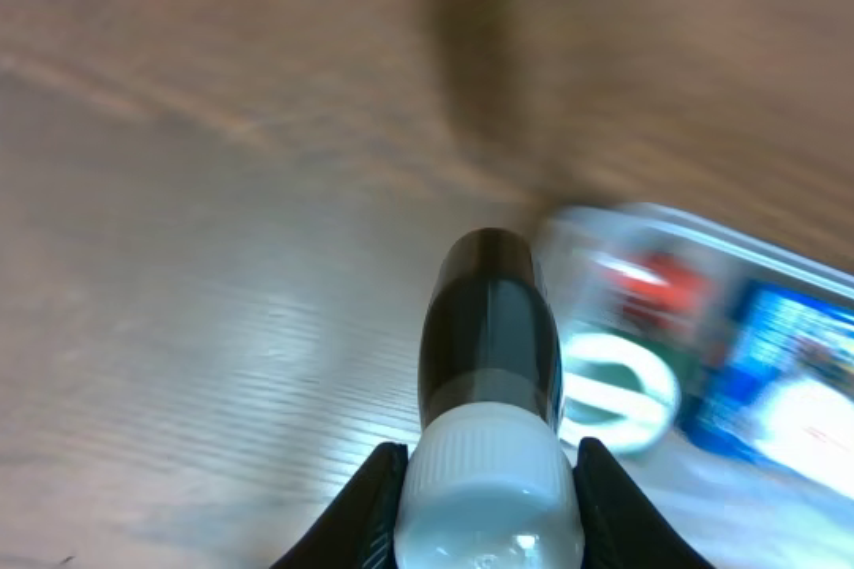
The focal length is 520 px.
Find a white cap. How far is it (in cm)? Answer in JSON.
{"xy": [487, 514], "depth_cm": 7.3}
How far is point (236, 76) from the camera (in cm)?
23.0
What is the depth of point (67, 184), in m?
0.232
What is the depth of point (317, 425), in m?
0.283
